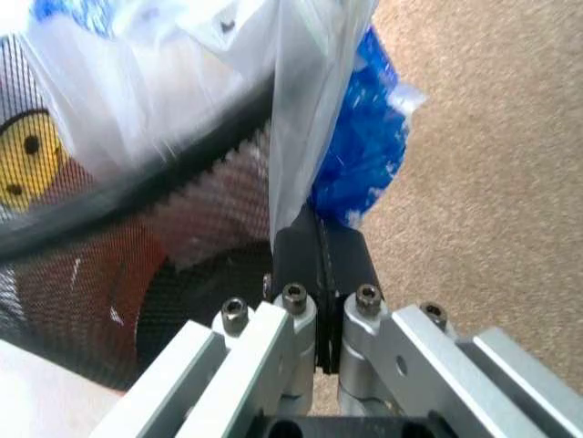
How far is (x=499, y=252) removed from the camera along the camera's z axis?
320mm

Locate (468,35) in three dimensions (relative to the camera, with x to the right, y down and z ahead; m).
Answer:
(0.248, -0.190, 0.404)

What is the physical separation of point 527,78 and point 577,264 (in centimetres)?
16.6

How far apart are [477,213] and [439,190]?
0.053 metres

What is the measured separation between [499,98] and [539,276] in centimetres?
16.5

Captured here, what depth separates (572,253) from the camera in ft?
0.907

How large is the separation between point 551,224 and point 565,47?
148mm

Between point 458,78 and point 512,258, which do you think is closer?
point 512,258

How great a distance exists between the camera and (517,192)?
320 millimetres

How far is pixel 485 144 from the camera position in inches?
14.01

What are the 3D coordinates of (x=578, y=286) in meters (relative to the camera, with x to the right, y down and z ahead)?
(0.265, 0.046, 0.268)

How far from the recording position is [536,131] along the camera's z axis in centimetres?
31.9

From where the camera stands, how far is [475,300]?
0.328 meters

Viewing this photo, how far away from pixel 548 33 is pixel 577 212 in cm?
16.1

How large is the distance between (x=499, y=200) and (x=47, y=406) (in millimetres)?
525

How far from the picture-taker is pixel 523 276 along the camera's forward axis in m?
0.300

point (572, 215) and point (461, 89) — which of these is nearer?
point (572, 215)

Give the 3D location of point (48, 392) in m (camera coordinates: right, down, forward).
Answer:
(-0.260, 0.141, 0.318)

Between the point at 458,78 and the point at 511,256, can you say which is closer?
the point at 511,256

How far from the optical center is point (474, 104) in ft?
1.240

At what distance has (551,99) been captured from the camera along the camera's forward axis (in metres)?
0.316
